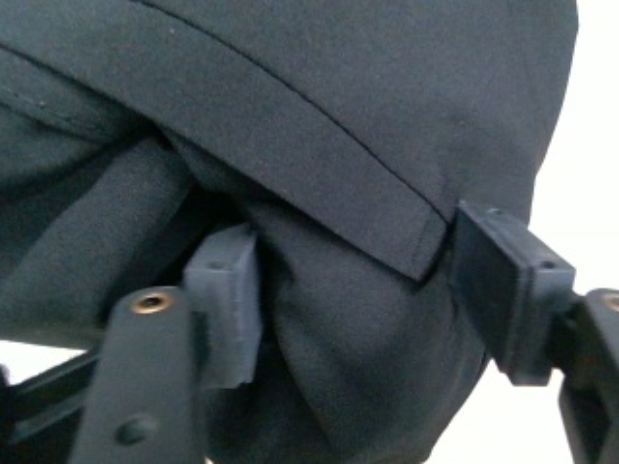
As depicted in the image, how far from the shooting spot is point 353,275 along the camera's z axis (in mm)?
86

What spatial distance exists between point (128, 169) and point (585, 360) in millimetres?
82

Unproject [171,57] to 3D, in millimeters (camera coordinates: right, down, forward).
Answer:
(-23, -30, 72)

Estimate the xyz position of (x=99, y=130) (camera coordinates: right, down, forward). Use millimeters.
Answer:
(-36, -18, 74)

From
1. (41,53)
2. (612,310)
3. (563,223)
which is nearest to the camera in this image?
(612,310)

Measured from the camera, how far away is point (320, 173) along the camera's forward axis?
0.261ft

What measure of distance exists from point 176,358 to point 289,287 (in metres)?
0.030

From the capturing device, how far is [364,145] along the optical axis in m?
0.083

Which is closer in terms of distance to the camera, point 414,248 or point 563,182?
point 414,248

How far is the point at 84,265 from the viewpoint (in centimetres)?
7.8

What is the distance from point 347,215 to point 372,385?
0.038 metres

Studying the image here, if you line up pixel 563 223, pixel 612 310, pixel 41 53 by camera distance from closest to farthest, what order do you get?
pixel 612 310 < pixel 41 53 < pixel 563 223

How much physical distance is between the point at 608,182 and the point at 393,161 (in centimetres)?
12.7

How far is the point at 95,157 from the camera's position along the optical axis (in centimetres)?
7.8

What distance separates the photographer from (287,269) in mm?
84

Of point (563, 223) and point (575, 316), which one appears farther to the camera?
point (563, 223)

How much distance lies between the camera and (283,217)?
0.084 m

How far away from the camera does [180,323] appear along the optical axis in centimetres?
6.4

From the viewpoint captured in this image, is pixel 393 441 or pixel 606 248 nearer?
pixel 393 441

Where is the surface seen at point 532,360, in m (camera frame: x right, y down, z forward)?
(0.038, 0.022, 0.069)

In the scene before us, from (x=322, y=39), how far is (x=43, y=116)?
4.9 centimetres

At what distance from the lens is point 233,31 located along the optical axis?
7.1cm

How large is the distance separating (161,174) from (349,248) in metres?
0.039
